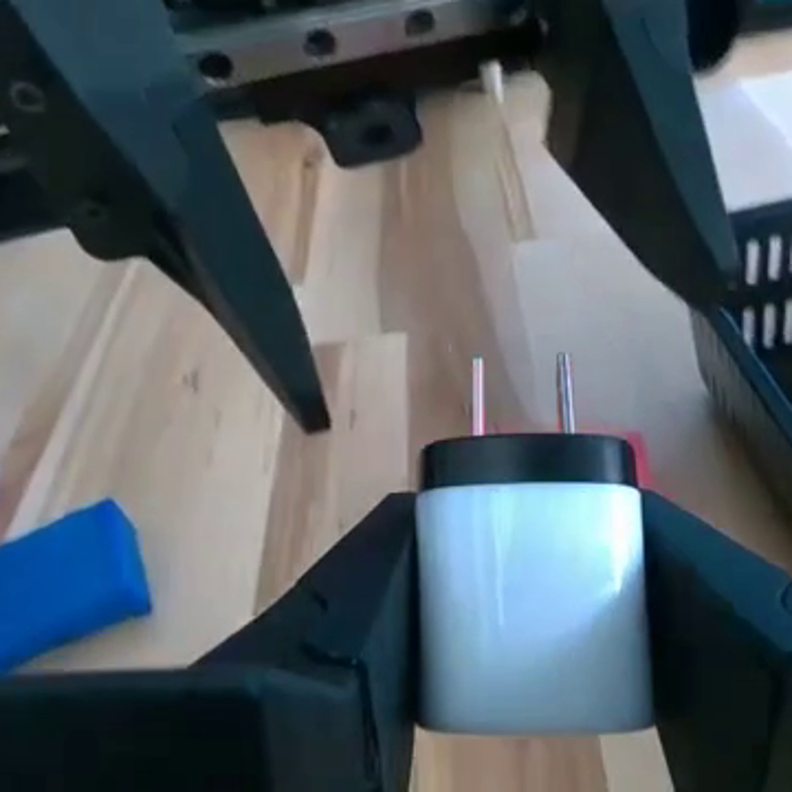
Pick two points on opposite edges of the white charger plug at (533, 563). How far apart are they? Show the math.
Actual size ≈ 3.3 cm
Edges: (532, 434), (536, 734)
Apparent size = √((536 - 532)² + (734 - 434)²) = 300 px
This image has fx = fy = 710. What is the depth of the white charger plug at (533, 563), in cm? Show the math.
Depth = focal length · actual size / apparent size = 710 · 3.3 / 300 = 7.8 cm
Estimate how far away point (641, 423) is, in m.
0.226
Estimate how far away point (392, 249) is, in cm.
31.2
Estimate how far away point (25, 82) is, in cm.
10.8
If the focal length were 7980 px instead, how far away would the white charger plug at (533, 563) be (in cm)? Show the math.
Depth = focal length · actual size / apparent size = 7980 · 3.3 / 300 = 87.8 cm
